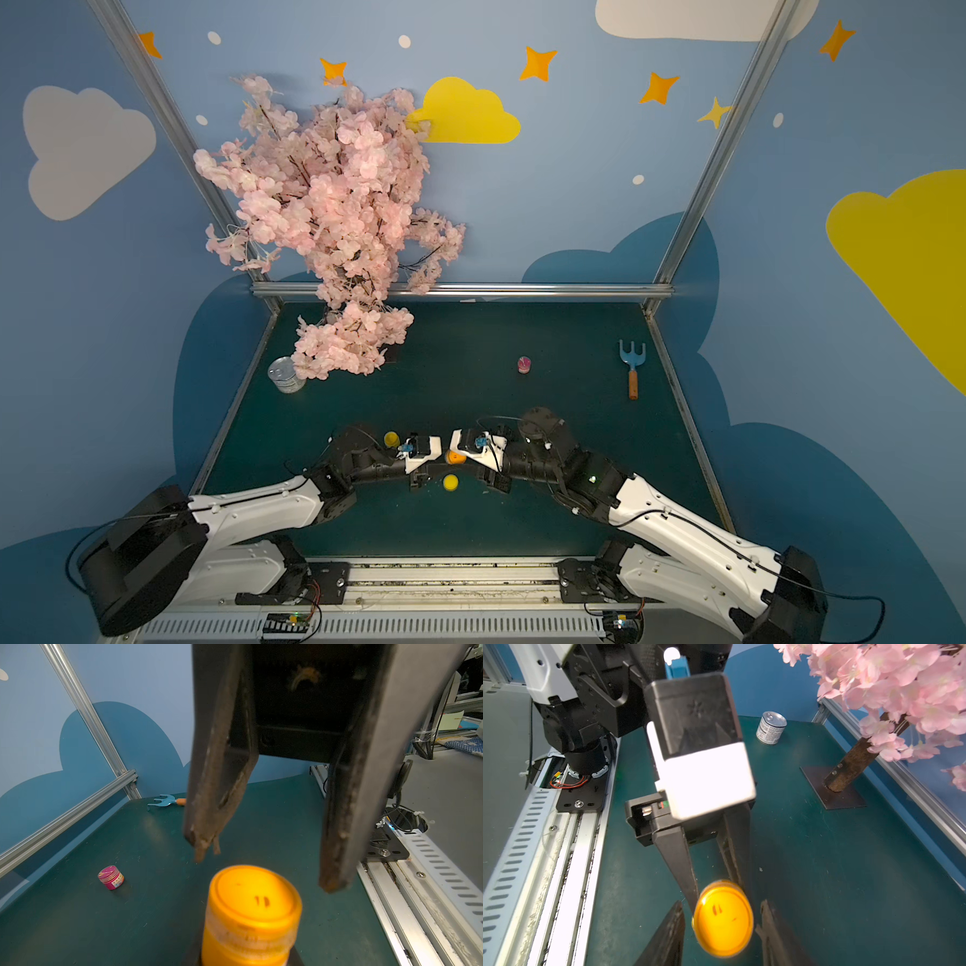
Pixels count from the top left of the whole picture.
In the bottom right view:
Query: i wonder if the lid at (722, 918) is wider than 6 centimeters
(yes/no)
Result: no
